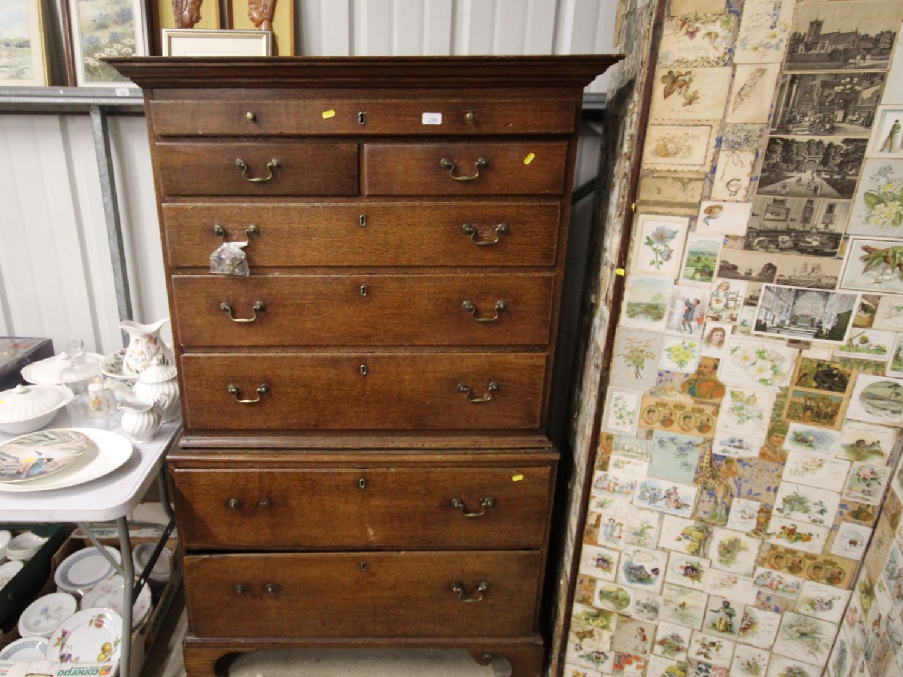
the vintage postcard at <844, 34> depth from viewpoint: 824 mm.
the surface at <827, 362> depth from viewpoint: 922 mm.
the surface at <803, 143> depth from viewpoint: 864 mm.
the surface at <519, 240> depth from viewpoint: 978 mm.
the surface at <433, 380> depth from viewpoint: 1051 mm.
